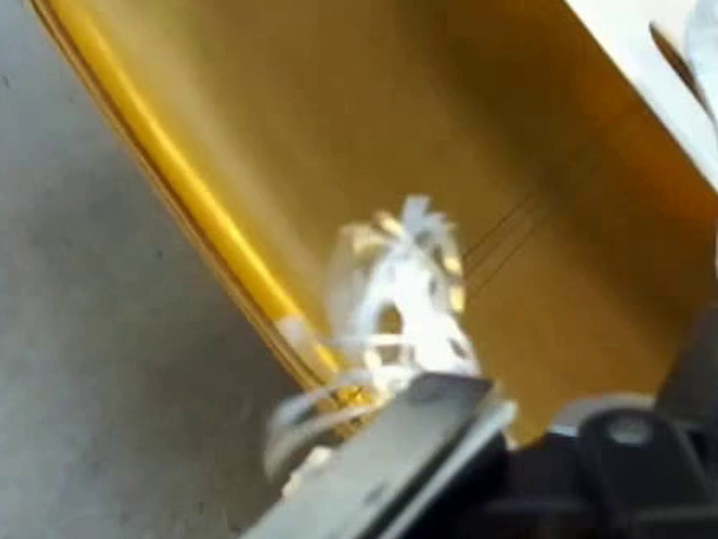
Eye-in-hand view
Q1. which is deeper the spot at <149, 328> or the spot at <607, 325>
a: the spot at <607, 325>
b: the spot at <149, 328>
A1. b

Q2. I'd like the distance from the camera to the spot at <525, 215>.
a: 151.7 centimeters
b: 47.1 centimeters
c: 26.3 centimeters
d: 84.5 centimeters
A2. b

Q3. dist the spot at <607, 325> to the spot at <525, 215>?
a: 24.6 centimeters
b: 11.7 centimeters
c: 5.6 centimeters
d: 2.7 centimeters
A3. c

